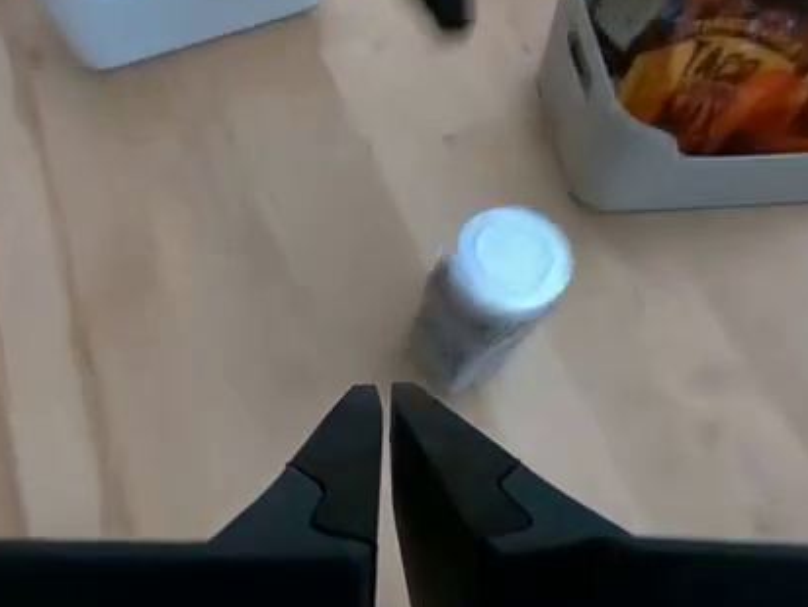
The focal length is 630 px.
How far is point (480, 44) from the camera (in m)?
0.426
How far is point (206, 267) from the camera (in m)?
0.358
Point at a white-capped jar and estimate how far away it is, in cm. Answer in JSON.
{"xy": [497, 284], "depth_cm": 23.7}
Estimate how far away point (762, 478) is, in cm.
31.2
